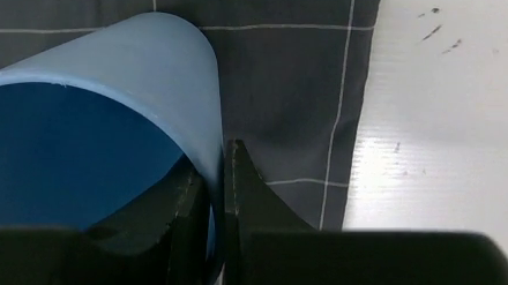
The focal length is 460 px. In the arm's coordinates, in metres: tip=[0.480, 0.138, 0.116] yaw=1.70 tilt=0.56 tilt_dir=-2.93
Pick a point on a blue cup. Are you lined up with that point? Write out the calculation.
Blue cup: at (55, 139)
Where the gripper would land: (237, 69)
Gap right in the image ≈ -0.066 m
Gap up in the image ≈ -0.008 m
Image right, in the arm's axes = (cos(yaw), sin(yaw)) = (cos(1.70), sin(1.70)) = (-0.129, 0.992)
Image up, in the arm's axes = (-sin(yaw), cos(yaw)) = (-0.992, -0.129)
Move = gap right × image right + gap up × image up = -0.066 × (-0.129, 0.992) + (-0.008) × (-0.992, -0.129) = (0.016, -0.064) m
New position = tip + move = (0.480, 0.138) + (0.016, -0.064) = (0.496, 0.074) m
Length of the move = √(0.016² + (-0.064)²) = 0.066 m
Lined up (within 0.02 m)? 0.066 ≥ 0.02, so no
